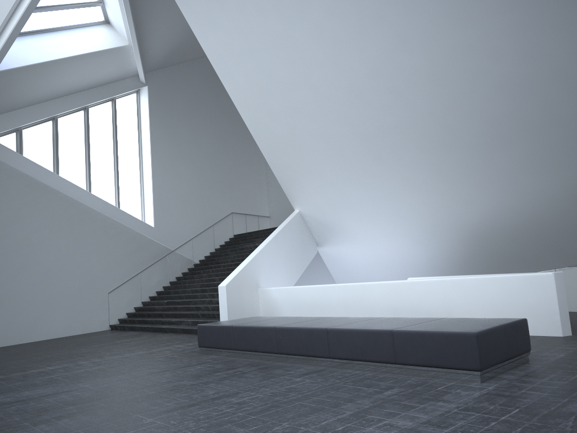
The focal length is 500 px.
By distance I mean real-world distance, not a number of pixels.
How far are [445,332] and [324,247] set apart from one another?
1364 centimetres

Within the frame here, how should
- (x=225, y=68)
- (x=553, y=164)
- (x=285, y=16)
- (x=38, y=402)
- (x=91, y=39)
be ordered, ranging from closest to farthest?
(x=38, y=402), (x=553, y=164), (x=285, y=16), (x=225, y=68), (x=91, y=39)

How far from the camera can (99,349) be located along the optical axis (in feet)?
38.4

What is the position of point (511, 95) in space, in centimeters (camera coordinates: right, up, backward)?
(409, 223, -917)

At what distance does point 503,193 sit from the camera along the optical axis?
11.4 metres

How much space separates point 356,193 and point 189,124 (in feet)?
34.6

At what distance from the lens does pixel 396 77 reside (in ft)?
34.1

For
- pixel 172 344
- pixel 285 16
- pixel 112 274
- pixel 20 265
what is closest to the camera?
pixel 285 16

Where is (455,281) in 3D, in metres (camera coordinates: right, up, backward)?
(3.32, -1.28, -9.94)

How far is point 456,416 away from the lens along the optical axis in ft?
14.8

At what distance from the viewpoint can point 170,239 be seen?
20568 mm

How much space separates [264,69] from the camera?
12.7 metres

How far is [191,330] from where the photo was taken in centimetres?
1363

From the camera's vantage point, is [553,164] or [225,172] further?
[225,172]

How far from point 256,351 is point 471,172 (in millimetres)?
6477

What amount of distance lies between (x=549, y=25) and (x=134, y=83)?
16.1 metres

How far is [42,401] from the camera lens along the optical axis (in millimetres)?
6489

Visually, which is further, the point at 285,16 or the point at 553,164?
the point at 285,16

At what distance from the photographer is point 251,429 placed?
4.60 meters

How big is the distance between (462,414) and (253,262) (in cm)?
1009

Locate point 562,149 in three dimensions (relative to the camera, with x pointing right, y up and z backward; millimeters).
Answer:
(5205, 1281, -9507)

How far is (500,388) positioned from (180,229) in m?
17.3

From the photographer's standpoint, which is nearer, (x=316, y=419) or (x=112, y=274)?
(x=316, y=419)
